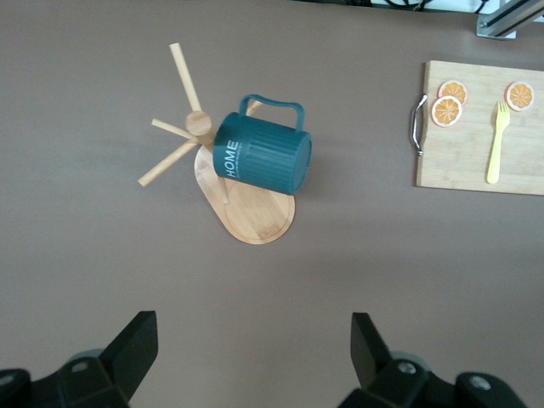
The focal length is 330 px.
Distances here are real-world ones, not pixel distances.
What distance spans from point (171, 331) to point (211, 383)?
0.13 m

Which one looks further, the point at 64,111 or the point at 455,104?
the point at 455,104

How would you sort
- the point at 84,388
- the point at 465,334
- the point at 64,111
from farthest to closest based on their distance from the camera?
the point at 465,334
the point at 64,111
the point at 84,388

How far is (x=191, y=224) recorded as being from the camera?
607mm

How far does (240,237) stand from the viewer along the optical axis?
1.993 ft

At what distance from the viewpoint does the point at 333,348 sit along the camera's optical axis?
0.64 m

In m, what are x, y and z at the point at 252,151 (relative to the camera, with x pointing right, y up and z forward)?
(-0.024, 0.061, 0.363)

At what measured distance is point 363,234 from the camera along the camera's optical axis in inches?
25.10

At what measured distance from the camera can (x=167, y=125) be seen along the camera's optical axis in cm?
45.2

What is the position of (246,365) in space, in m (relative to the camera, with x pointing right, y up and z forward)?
(-0.055, -0.304, 0.629)

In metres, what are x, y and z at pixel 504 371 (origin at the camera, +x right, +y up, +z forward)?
(0.478, -0.341, 0.679)

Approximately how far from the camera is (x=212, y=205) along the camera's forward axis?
0.60m

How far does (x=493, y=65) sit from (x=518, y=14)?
0.297ft

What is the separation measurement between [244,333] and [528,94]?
0.71 metres

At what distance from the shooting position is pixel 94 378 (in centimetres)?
10.1

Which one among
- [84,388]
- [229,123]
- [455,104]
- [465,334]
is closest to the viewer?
[84,388]

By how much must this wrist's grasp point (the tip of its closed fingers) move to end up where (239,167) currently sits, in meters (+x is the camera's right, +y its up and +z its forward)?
(-0.030, 0.108, 0.210)

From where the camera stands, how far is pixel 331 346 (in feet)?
2.11

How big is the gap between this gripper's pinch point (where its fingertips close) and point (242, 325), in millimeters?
491

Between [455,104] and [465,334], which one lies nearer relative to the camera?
[455,104]

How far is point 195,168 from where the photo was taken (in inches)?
23.43

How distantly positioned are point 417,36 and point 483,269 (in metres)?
0.48

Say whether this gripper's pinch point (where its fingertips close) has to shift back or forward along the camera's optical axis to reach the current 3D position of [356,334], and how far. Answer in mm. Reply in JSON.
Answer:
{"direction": "back", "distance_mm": 22}

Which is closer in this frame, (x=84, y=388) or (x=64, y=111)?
(x=84, y=388)

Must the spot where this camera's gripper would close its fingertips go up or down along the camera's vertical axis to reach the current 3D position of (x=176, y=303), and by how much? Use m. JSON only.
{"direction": "down", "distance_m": 0.115}

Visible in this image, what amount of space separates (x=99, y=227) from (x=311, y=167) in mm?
404

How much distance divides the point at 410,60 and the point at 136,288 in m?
0.67
